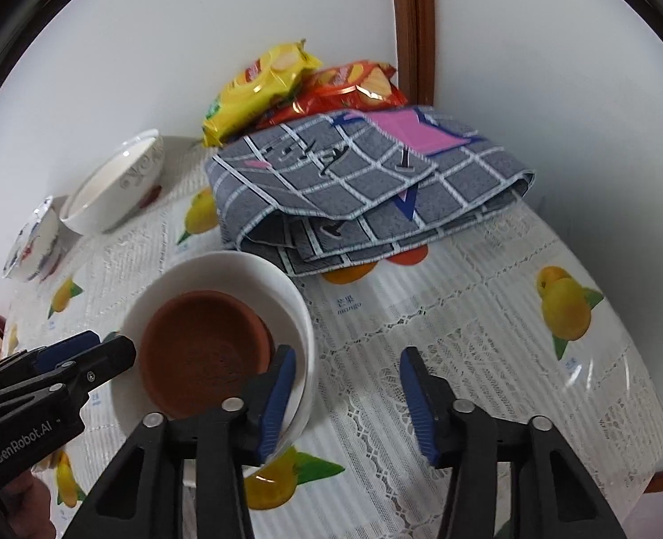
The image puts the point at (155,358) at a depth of 11.8 cm.
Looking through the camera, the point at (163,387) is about 11.2 cm away.
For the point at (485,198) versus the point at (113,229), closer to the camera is the point at (485,198).
